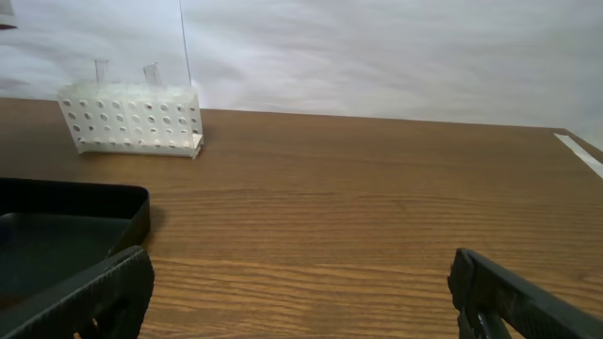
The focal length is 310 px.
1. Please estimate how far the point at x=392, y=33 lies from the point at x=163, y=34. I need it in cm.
40.6 centimetres
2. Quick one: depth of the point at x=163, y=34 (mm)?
548 millimetres
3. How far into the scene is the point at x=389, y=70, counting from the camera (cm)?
57.2 centimetres
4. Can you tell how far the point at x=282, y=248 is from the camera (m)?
0.326 metres
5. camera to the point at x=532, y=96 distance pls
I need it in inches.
23.1 inches
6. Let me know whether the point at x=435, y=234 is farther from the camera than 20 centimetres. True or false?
True
